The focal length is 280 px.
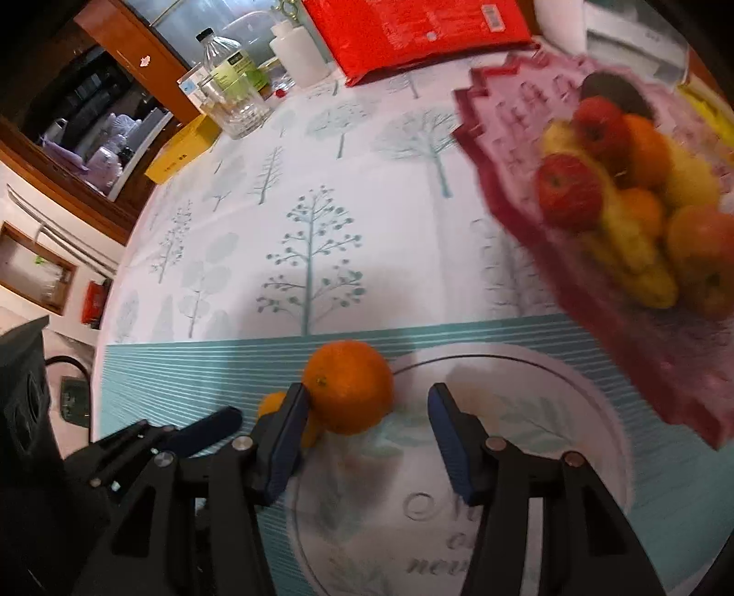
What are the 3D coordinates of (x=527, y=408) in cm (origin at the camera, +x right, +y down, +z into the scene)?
(7.9, 4.6, 11.7)

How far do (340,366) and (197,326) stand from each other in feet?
0.560

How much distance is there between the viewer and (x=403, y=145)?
202mm

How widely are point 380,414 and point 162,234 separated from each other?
0.397m

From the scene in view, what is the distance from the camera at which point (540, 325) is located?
0.127m

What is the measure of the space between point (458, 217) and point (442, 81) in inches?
8.27

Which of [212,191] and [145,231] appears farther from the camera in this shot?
[145,231]

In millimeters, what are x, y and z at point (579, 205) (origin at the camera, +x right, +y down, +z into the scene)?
(83, -43, 80)

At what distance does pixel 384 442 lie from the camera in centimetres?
13.6

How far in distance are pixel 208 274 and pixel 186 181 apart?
26.2 cm

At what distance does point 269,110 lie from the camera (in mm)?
321

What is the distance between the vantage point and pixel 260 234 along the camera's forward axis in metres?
0.222

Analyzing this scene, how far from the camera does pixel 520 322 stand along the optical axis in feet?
0.433

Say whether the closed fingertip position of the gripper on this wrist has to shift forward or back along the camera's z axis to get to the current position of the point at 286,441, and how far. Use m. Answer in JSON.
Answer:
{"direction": "back", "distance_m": 0.045}

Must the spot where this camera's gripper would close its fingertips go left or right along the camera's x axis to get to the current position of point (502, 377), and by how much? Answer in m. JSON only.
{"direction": "right", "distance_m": 0.067}

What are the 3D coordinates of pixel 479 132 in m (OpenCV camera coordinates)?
(0.051, -0.084, 0.101)

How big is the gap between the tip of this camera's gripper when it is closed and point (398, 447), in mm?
35

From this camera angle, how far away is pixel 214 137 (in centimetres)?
37.2

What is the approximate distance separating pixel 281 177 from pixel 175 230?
0.183 metres

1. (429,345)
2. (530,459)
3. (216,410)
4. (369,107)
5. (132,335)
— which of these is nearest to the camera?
(530,459)

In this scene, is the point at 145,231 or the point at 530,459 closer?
the point at 530,459

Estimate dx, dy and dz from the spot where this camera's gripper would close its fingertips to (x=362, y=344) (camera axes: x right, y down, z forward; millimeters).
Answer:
(-4, -23, 1)

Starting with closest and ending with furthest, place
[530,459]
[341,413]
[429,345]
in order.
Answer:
1. [530,459]
2. [341,413]
3. [429,345]

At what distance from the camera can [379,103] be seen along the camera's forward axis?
0.239 meters

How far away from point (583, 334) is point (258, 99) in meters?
0.467

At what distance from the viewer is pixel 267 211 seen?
0.754 feet

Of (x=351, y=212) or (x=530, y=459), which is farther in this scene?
(x=351, y=212)
